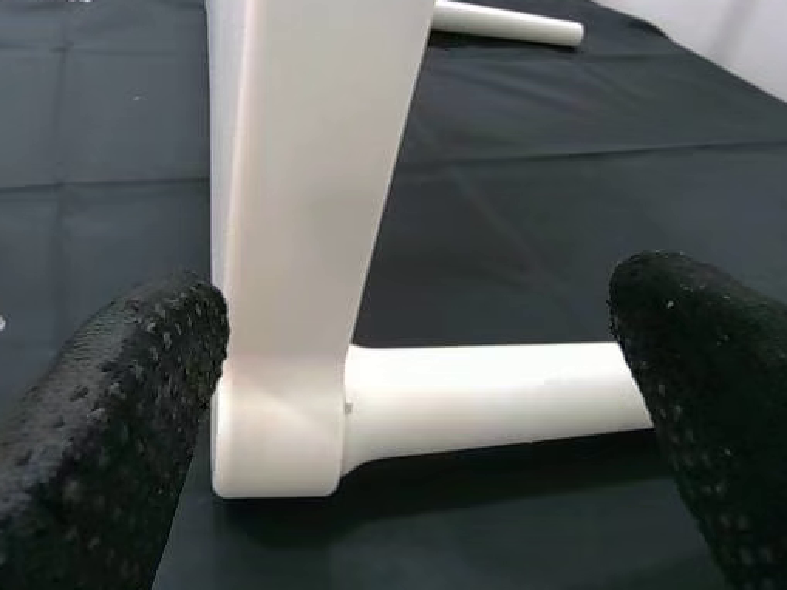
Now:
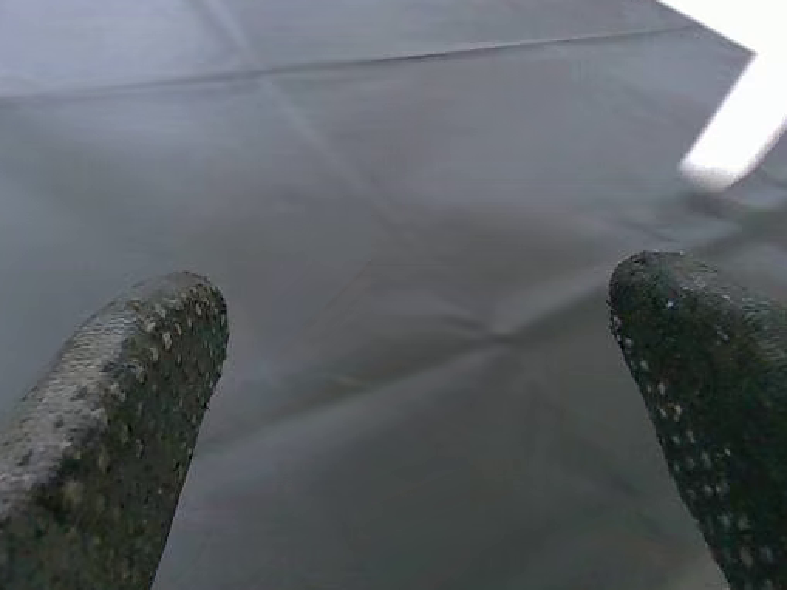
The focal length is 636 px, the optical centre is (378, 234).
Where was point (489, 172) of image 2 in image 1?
hidden
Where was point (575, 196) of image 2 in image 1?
hidden
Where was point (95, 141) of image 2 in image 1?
hidden
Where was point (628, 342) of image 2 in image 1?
on the gripper
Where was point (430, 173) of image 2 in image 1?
hidden
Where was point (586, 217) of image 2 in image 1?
out of view
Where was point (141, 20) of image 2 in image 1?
hidden
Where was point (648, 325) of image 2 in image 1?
on the gripper
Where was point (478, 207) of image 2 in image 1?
hidden
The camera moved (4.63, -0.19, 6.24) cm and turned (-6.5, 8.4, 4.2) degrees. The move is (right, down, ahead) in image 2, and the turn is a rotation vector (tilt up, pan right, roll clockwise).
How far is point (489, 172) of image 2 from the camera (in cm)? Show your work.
Same point in image 1: hidden, so can't triangulate
Depth ≈ 33.2 cm
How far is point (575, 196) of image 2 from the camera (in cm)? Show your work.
Same point in image 1: hidden, so can't triangulate
Depth ≈ 32.8 cm
